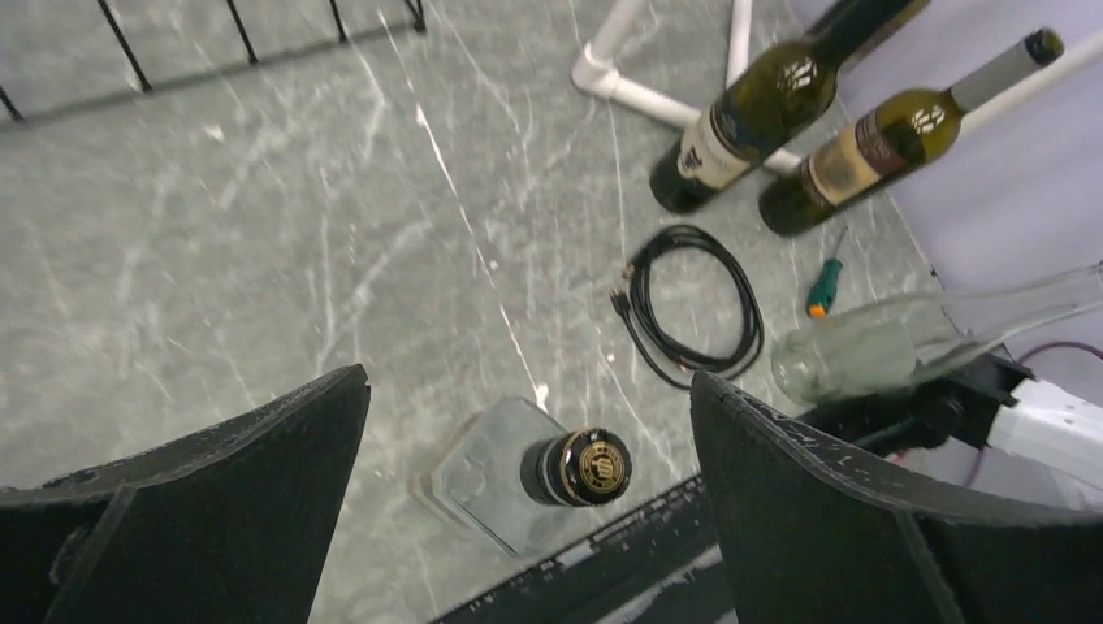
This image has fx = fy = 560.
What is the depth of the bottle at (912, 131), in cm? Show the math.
Actual span ≈ 7.0 cm
Edges: (893, 96), (929, 162)
Span in the image = sqrt((929 - 893)^2 + (162 - 96)^2) = 75 px
Depth = focal length * actual span / span in the image = 560 * 7.0 / 75 = 52.3 cm
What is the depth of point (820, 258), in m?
0.685
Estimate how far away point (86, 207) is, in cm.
41.9
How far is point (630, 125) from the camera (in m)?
0.637
